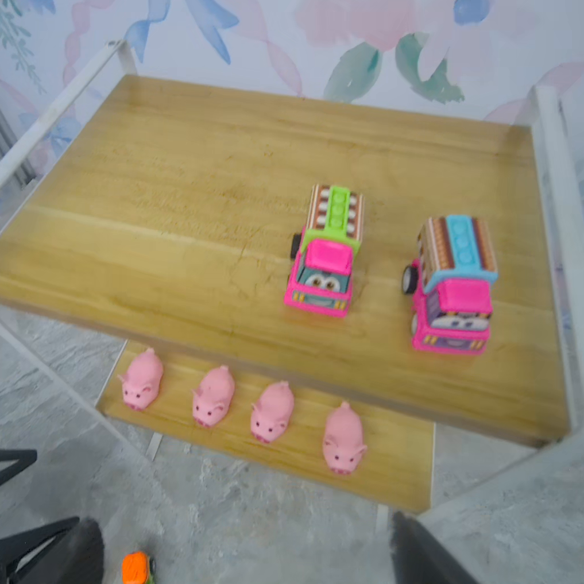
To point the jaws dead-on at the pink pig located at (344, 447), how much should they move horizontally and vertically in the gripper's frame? Right: 7.6 centimetres, down: 12.8 centimetres.
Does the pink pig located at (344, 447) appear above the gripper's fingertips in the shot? Yes.
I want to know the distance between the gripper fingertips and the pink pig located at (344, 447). About 21.9 centimetres.
